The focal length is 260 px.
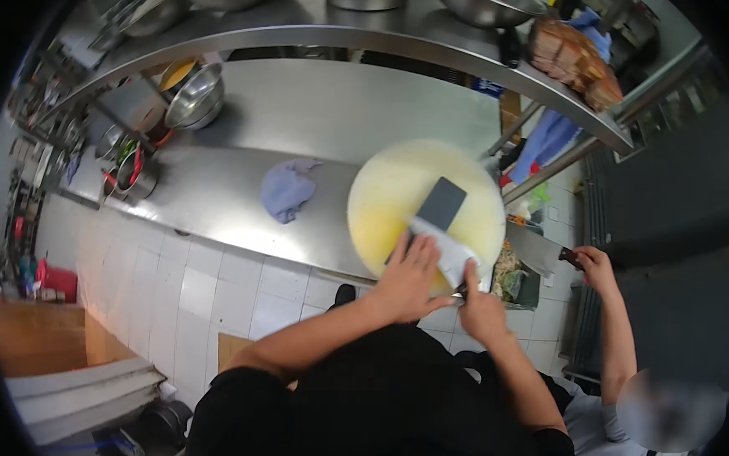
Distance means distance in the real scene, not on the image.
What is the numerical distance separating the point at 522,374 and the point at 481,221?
323 mm

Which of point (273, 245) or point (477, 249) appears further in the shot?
point (273, 245)

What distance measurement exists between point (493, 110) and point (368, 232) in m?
0.62

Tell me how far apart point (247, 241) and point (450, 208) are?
503 mm

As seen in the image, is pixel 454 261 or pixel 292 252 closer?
pixel 454 261

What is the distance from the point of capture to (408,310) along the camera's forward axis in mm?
390

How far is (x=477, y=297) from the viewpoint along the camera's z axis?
42.5cm

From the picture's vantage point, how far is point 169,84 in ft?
2.14

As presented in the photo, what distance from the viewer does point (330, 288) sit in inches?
55.36

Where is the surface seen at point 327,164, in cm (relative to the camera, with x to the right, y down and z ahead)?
(-9.8, -17.0, 66.5)

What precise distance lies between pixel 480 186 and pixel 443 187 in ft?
0.30

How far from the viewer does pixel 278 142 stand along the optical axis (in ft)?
2.39

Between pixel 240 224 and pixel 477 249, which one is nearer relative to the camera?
pixel 477 249

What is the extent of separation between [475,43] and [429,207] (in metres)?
0.33

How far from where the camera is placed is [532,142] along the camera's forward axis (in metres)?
0.49

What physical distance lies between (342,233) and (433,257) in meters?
0.27

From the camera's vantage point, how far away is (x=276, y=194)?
620mm

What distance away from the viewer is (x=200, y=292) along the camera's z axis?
1315 millimetres

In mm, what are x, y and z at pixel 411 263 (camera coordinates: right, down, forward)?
(82, 62, 441)

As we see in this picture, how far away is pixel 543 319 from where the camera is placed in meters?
1.27

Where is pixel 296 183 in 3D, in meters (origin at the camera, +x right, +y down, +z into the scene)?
(-0.169, -0.113, 0.622)
